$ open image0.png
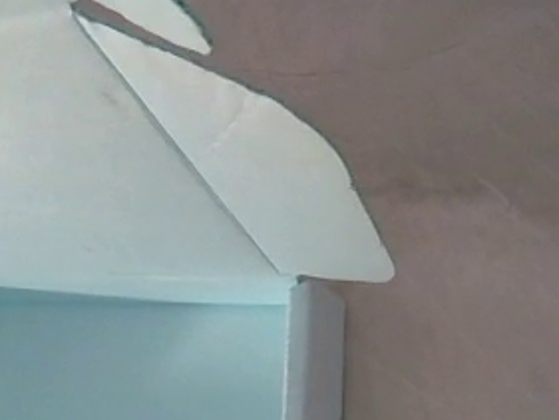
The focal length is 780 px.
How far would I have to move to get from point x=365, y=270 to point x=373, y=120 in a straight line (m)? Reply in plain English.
Measured point to point, point x=365, y=270 and point x=373, y=120 are 0.074 meters apart.

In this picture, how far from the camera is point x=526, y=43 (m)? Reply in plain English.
The distance between the lens and point x=526, y=43 is 0.234 meters.

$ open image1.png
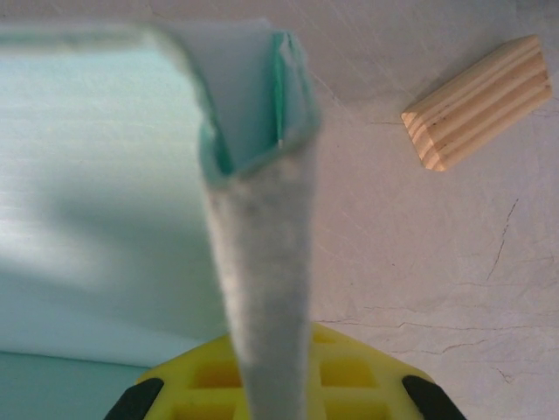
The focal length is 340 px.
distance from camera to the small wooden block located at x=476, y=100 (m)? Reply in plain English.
The camera is separated from the small wooden block located at x=476, y=100 by 0.141 meters.

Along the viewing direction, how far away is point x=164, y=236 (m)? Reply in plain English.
The distance from the camera to point x=164, y=236 comes out to 0.126 meters.

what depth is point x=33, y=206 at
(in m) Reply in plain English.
Along the camera's viewing axis, point x=33, y=206 is 0.123 meters out.

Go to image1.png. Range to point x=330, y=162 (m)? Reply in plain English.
Point x=330, y=162 lies at roughly 0.151 meters from the camera.

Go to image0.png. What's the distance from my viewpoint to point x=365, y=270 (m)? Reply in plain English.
The depth of point x=365, y=270 is 0.184 meters.

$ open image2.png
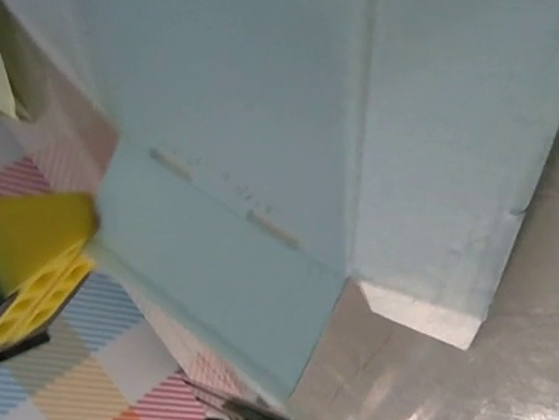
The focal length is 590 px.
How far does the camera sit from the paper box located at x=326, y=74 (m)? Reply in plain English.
In camera coordinates, the paper box located at x=326, y=74 has a depth of 0.168 meters.

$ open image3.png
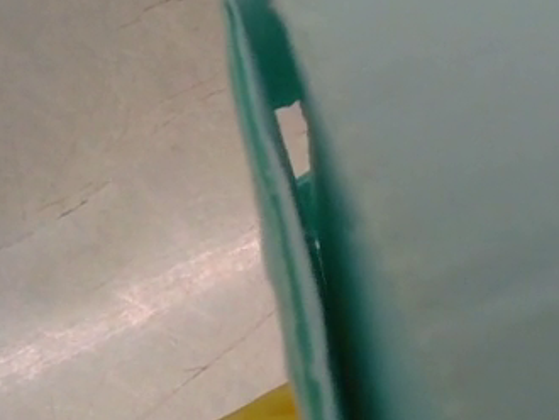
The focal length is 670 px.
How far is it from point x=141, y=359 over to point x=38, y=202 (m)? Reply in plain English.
In the real scene, point x=141, y=359 and point x=38, y=202 are separated by 0.067 meters, point to point.

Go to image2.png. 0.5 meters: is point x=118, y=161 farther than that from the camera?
no

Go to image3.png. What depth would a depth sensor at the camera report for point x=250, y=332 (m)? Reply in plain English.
From where the picture was taken, point x=250, y=332 is about 0.255 meters away.

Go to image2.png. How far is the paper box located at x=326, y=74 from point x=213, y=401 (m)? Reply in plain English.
A straight line from the paper box located at x=326, y=74 to point x=213, y=401 would be 0.607 meters long.

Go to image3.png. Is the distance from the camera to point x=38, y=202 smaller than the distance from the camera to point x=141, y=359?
yes

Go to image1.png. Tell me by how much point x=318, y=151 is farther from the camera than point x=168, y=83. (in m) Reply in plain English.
Depth-wise, point x=318, y=151 exceeds point x=168, y=83 by 0.038 meters.

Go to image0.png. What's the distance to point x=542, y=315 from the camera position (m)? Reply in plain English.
From where the picture was taken, point x=542, y=315 is about 0.215 meters away.

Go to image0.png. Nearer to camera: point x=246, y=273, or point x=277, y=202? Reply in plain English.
Comparing point x=246, y=273 and point x=277, y=202, the smaller distance from the camera belongs to point x=277, y=202.

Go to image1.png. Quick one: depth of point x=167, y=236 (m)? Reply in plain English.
Seen from the camera, point x=167, y=236 lies at a depth of 0.126 meters.

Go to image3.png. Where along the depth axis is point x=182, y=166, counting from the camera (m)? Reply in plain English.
The depth at point x=182, y=166 is 0.217 meters.

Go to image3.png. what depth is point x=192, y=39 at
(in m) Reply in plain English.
Relative to the camera, point x=192, y=39 sits at a depth of 0.204 meters.

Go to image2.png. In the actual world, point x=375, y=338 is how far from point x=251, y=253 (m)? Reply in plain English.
Straight-line distance, point x=375, y=338 to point x=251, y=253: 0.079 meters.

